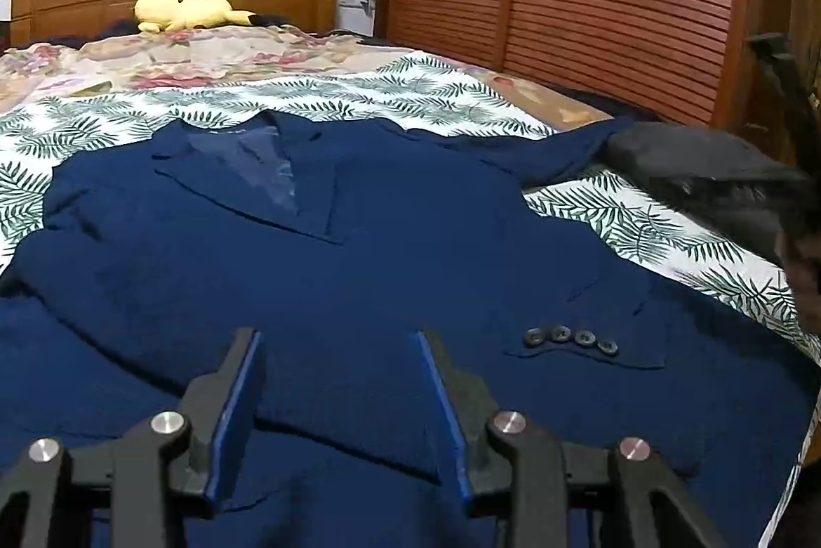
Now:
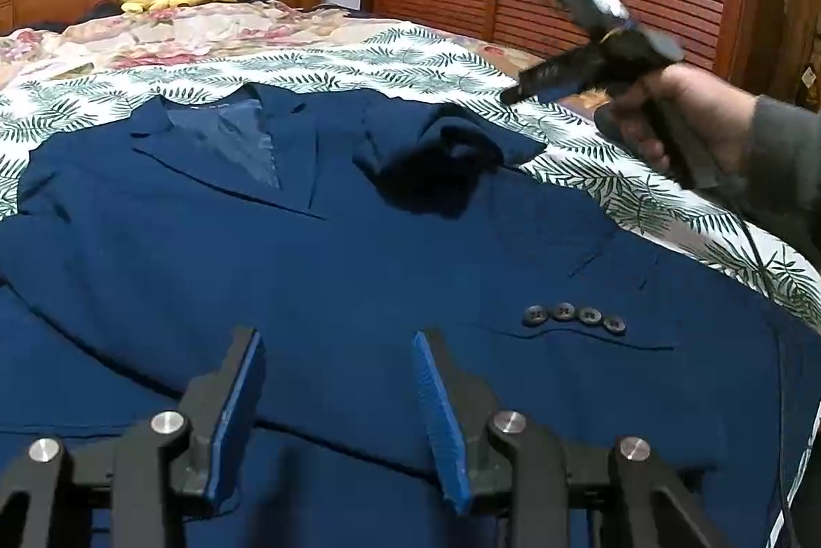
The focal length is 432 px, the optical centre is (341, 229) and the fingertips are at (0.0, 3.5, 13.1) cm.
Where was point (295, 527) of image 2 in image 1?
[303, 525]
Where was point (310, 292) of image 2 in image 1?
[327, 310]
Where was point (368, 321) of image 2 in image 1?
[379, 336]
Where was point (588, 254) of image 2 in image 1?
[586, 281]
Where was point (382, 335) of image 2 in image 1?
[388, 344]
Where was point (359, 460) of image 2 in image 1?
[364, 461]
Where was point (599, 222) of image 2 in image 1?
[599, 251]
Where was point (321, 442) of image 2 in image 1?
[326, 442]
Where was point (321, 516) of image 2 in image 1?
[329, 515]
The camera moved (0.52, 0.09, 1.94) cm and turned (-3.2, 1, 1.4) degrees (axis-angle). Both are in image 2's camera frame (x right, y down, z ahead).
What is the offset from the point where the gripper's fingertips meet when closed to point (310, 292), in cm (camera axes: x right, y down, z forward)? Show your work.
Same point in image 1: (327, 310)
Lens distortion: small
Corrected for the turn = (327, 310) rotated by (3.2, -1, -1.4) degrees = (321, 286)
Shift in x = 321 − 310 = 11 px
Pixels from centre = 321 − 341 = -20 px
Depth = (focal length × move right − pixels from centre × move ahead) / shift = (432 × 0.52 − (-20) × 1.94) / 11 = (224.64 − (-38.8)) / 11 = 263.44 / 11 = 23.9 cm
Right of the camera = (x − centre x) × depth / focal length = (310 − 341) × 23.9 / 432 = -1.7 cm
Down from the camera = (y − centre y) × depth / focal length = (292 − 229) × 23.9 / 432 = 3.5 cm
Offset = (right, down, depth) − fingertips = (-1.7, 3.5, 23.9) − (0.0, 3.5, 13.1) = (-1.7, 0.0, 10.8) cm
Between the fingers? no
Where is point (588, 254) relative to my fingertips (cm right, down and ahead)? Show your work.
Same point in image 1: (586, 281)
Lens distortion: too large to triangulate
Depth by eye ≈ 26.8 cm
Right of the camera ≈ 17.4 cm
Down from the camera ≈ 1.8 cm
Offset = (right, down, depth) − fingertips = (17.4, 1.8, 26.8) − (0.0, 3.5, 13.1) = (17.4, -1.7, 13.7) cm
Between the fingers? no
